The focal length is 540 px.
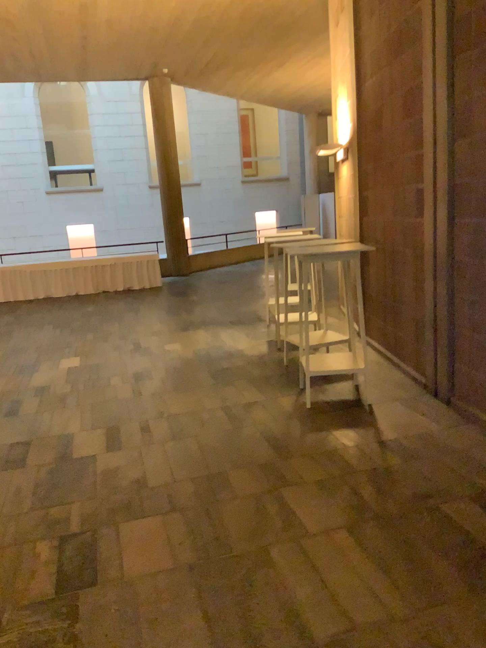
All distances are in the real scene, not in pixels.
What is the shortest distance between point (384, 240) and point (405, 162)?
0.78 metres

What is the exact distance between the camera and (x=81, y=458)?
136 inches

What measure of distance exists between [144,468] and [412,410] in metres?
1.92

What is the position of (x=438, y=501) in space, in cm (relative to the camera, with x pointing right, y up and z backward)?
(97, -91, -266)

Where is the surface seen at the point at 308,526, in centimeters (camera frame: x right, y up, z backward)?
(32, -99, -255)

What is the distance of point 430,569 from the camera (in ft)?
7.17

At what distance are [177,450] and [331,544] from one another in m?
1.37

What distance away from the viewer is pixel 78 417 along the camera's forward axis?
13.7 feet

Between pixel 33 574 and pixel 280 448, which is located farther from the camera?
pixel 280 448

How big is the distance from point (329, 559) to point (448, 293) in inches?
85.7

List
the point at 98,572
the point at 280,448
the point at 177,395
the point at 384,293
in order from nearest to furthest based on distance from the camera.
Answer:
the point at 98,572 → the point at 280,448 → the point at 177,395 → the point at 384,293

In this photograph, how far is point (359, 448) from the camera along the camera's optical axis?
3305 mm

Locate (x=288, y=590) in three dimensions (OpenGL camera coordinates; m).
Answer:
(0.19, -1.08, -2.13)

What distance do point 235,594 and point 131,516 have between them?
0.82m

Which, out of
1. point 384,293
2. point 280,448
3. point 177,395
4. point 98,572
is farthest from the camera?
point 384,293

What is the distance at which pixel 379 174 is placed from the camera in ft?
16.1

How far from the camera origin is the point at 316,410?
398 cm

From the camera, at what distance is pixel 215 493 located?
291 centimetres

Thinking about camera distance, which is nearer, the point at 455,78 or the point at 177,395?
the point at 455,78

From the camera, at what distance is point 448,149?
142 inches

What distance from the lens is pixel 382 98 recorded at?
473 cm

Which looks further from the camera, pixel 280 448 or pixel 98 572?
pixel 280 448

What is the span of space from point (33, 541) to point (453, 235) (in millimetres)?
3114
